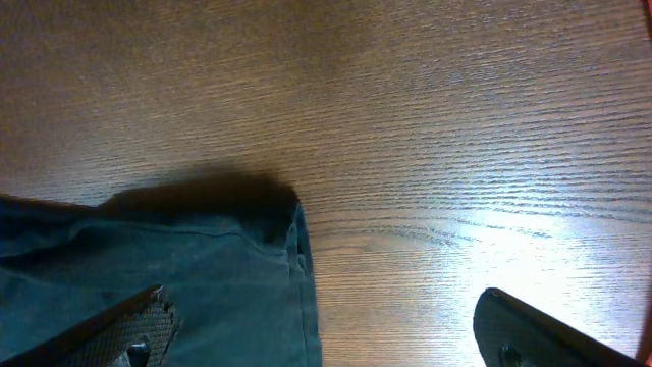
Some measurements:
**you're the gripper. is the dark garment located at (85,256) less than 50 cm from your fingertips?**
yes

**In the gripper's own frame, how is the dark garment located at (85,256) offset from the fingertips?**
left 16.4 cm, down 6.9 cm, forward 11.1 cm

